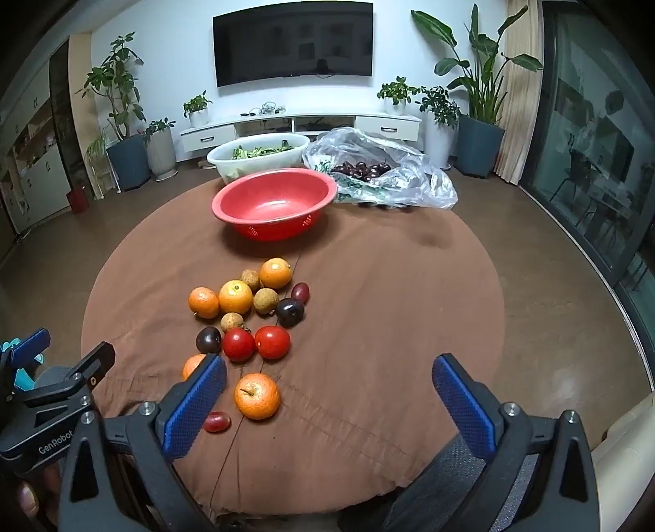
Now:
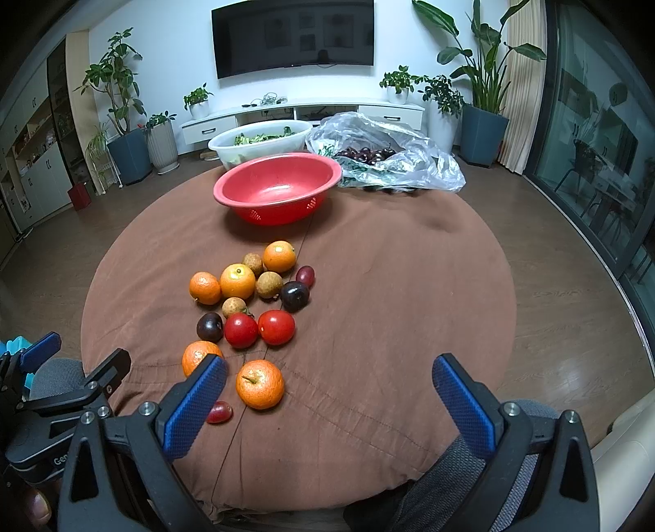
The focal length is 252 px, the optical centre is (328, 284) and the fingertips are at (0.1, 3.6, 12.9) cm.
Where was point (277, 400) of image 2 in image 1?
[273, 411]
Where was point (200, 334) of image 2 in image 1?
[200, 347]
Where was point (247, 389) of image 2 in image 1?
[245, 400]
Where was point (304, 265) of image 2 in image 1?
[300, 282]
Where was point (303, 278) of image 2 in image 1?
[298, 295]
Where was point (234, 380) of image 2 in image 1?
[232, 392]
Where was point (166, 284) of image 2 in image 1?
[165, 297]
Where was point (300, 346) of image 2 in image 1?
[295, 361]
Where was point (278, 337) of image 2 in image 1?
[274, 351]
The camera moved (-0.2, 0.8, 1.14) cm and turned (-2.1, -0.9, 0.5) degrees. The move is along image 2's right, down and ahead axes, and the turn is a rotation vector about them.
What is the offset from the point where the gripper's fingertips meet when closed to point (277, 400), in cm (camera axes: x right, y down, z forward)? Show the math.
In image 1: (273, 411)
Lens distortion: too large to triangulate
Depth ≈ 17.3 cm
Right of the camera ≈ -3.8 cm
Down from the camera ≈ 8.7 cm
Offset = (right, down, depth) - fingertips = (-3.8, 8.7, 17.3) - (0.1, 3.6, 12.9) = (-3.9, 5.1, 4.4) cm
If I closed now, would that point be between the fingertips? no
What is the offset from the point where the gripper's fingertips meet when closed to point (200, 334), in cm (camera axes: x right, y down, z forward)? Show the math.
In image 1: (200, 347)
Lens distortion: too large to triangulate
Depth ≈ 21.3 cm
Right of the camera ≈ -12.1 cm
Down from the camera ≈ 4.7 cm
Offset = (right, down, depth) - fingertips = (-12.1, 4.7, 21.3) - (0.1, 3.6, 12.9) = (-12.2, 1.1, 8.4) cm
If I closed now, would that point be between the fingertips? no
